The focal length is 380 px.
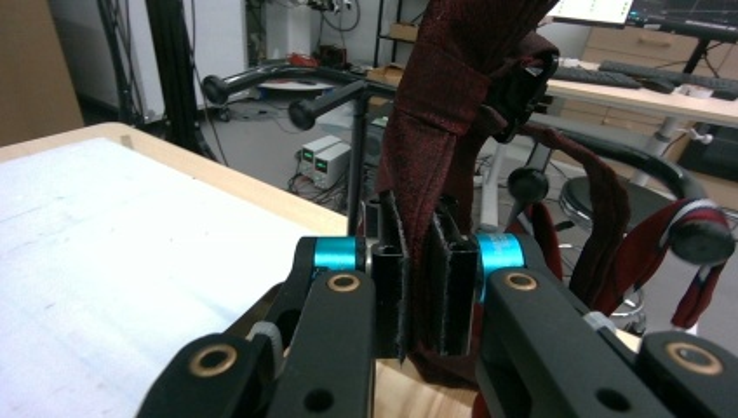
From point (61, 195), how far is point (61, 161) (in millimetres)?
91

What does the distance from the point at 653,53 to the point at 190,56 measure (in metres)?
2.06

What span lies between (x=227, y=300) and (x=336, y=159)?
4.701 feet

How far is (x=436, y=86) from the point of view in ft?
0.31

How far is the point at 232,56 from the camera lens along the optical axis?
2.25 m

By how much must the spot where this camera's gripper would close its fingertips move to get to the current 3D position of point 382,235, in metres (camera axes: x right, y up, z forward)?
(-0.006, 0.000, -0.022)

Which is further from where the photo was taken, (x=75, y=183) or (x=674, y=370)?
(x=75, y=183)

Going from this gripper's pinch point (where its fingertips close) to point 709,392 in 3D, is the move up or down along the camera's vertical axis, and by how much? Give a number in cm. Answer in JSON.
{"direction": "down", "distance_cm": 1.7}

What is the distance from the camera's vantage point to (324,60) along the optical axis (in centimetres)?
295.5

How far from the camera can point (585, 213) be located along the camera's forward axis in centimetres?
96.1

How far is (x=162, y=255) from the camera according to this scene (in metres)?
0.34

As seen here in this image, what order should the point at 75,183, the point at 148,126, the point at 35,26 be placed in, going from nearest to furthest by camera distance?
the point at 75,183 < the point at 35,26 < the point at 148,126

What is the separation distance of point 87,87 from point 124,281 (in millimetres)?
2187

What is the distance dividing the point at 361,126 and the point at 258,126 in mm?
2269

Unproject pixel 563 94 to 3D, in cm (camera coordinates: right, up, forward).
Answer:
(58.2, 33.9, 113.2)

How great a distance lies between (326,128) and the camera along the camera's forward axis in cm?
241.2

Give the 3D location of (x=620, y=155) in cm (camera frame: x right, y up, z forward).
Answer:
(9.4, 2.0, 14.1)

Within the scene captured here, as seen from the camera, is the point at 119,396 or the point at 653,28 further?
the point at 653,28

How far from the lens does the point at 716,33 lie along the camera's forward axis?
48.36 inches

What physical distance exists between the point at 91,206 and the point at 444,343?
43.5cm

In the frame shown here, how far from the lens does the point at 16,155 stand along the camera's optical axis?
1.597 feet

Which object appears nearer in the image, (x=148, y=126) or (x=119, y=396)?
(x=119, y=396)

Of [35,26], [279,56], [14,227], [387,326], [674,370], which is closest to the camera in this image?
[674,370]

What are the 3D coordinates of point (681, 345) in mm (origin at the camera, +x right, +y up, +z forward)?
(45, -20, 55)

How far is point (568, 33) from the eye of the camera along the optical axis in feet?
6.76

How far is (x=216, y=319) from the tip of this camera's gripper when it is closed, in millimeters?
229

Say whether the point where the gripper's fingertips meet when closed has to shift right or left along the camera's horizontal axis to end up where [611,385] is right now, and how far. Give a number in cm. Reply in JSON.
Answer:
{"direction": "right", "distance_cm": 2.1}
